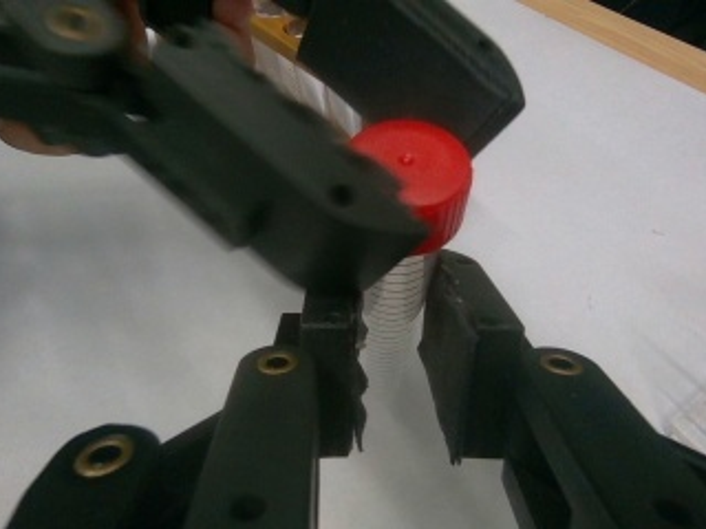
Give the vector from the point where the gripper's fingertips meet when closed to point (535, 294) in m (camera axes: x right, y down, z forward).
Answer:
(0.088, 0.009, 0.139)

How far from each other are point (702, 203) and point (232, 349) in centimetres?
28.5

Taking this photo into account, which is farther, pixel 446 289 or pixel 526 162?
pixel 526 162

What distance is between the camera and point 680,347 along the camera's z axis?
0.231 meters

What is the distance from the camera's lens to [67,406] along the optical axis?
0.216 m

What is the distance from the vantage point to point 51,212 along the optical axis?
0.293m

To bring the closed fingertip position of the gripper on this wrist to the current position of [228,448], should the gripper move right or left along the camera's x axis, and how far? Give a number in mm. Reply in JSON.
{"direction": "left", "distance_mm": 20}

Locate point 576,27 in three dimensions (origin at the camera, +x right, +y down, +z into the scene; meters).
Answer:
(0.214, -0.227, 0.460)

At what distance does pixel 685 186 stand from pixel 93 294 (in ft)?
1.159

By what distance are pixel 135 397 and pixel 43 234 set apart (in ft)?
0.436

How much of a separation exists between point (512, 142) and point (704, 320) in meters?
0.156

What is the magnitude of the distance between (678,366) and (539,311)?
65 mm

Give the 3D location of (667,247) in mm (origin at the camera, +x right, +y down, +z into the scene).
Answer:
(175, -9, 269)

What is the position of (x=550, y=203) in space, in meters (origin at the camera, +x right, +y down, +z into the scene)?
(0.119, -0.037, 0.291)

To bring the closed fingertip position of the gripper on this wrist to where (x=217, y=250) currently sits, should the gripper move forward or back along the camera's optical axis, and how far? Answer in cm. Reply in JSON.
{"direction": "forward", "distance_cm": 16.1}

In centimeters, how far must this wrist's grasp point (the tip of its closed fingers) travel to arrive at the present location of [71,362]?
19.0

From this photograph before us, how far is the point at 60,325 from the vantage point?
24.3 cm

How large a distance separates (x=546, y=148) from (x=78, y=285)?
30.0cm

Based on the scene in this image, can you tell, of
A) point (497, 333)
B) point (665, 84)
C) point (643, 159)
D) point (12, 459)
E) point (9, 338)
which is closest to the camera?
point (497, 333)

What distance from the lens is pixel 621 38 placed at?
447mm

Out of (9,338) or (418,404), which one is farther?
(9,338)

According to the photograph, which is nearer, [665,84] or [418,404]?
[418,404]

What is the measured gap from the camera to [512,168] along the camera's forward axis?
0.311 meters

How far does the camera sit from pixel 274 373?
0.067 metres

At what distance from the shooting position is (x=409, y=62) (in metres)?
0.082

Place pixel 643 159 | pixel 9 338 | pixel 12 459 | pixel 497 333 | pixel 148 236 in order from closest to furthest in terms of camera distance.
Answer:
pixel 497 333
pixel 12 459
pixel 9 338
pixel 148 236
pixel 643 159

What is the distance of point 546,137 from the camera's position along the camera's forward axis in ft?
1.083
